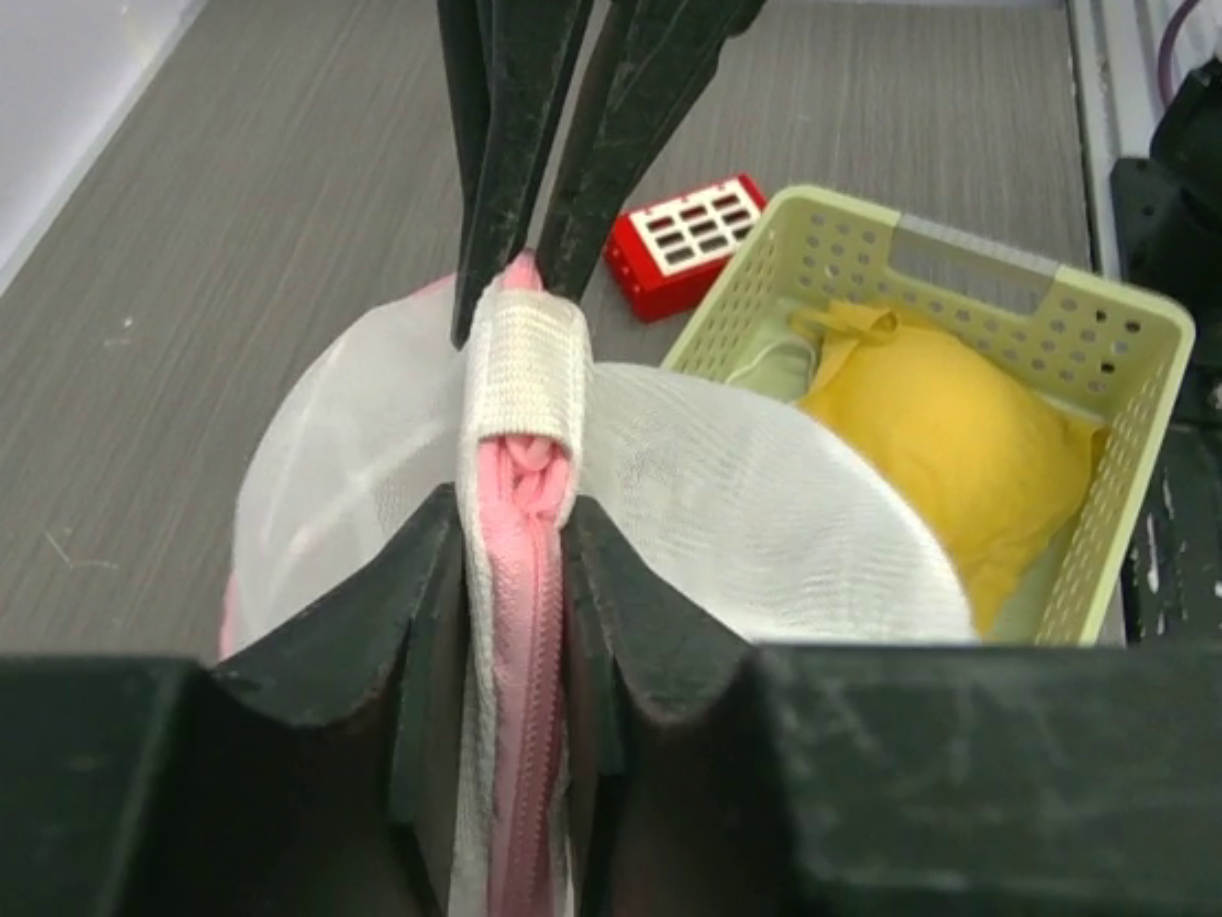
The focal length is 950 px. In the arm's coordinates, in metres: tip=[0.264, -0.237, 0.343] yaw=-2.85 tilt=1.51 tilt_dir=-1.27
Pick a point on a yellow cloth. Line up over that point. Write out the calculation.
Yellow cloth: at (970, 445)
Where the gripper would land: (631, 882)
Gap right in the image ≈ 0.177 m
Gap up in the image ≈ 0.179 m
Image right, in the arm's axes = (cos(yaw), sin(yaw)) = (cos(-2.85), sin(-2.85)) = (-0.958, -0.287)
Image up, in the arm's axes = (-sin(yaw), cos(yaw)) = (0.287, -0.958)
Move = gap right * image right + gap up * image up = 0.177 * (-0.958, -0.287) + 0.179 * (0.287, -0.958) = (-0.118, -0.222) m
Goal = tip + move = (0.264, -0.237) + (-0.118, -0.222) = (0.146, -0.459) m
Distance to move = sqrt((-0.118)^2 + (-0.222)^2) = 0.251 m
Lined up to begin with (within 0.02 m)? 0.251 >= 0.02, so no
